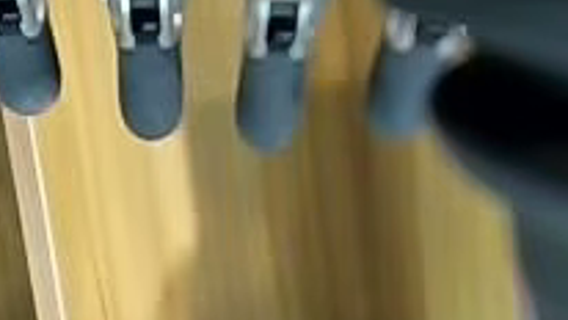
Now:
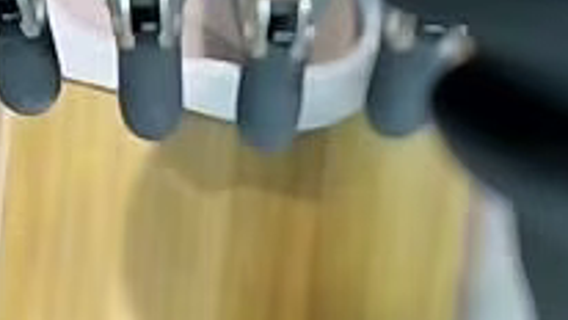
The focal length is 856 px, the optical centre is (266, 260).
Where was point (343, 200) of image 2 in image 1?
out of view
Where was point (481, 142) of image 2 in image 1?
on the gripper
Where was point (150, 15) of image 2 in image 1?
on the gripper
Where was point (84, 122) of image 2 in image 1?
out of view
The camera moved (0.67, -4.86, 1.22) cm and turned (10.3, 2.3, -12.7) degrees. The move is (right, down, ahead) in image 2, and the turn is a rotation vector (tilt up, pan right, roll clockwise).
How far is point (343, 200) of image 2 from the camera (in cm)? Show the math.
In image 1: out of view, so can't triangulate
Estimated depth ≈ 41.6 cm
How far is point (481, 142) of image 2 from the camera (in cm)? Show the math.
In image 1: it moves with the camera, so can't triangulate
Estimated depth ≈ 6.4 cm
